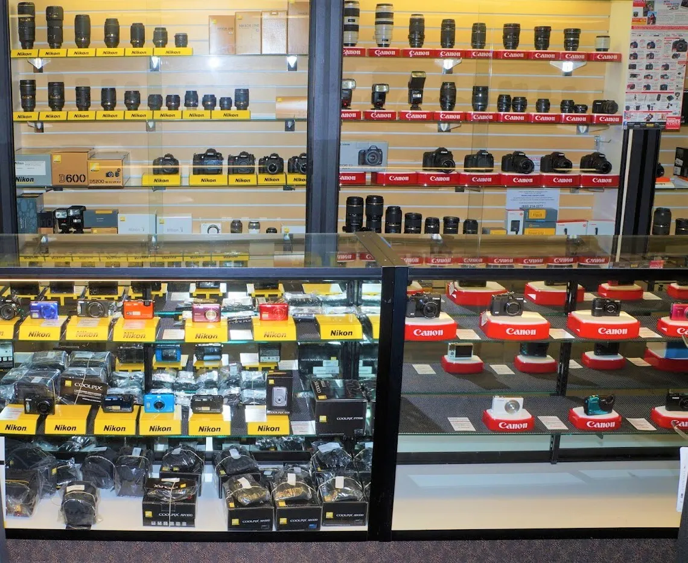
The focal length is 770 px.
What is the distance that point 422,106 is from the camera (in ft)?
15.4

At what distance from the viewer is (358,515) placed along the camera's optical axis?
2.74m

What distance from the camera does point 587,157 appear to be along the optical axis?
4.75 m

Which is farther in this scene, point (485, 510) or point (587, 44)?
point (587, 44)

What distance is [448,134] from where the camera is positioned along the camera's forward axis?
4.84 meters

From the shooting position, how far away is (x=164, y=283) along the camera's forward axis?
9.16 feet

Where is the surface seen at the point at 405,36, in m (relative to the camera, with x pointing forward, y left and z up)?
(4.58, -0.37, 1.46)

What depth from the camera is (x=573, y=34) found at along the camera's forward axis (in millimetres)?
4586

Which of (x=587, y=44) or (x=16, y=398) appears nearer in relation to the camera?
(x=16, y=398)

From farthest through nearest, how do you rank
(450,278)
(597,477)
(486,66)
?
(486,66) > (597,477) > (450,278)

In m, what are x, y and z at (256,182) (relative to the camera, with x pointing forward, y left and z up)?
(4.48, 0.51, 0.58)

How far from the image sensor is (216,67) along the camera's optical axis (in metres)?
4.49

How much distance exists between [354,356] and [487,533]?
31.8 inches

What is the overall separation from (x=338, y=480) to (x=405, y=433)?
12.0 inches

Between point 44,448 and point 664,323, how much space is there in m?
2.52

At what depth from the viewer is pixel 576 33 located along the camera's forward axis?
181 inches

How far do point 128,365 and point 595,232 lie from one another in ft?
10.3

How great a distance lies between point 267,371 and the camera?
2.98 meters

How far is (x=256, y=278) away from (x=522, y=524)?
4.50ft

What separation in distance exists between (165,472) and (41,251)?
92cm

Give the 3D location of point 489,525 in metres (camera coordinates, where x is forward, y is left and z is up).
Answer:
(2.84, -0.54, -0.91)

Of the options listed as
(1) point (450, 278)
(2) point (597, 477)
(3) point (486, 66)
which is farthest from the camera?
(3) point (486, 66)

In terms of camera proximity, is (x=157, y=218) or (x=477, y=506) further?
(x=157, y=218)
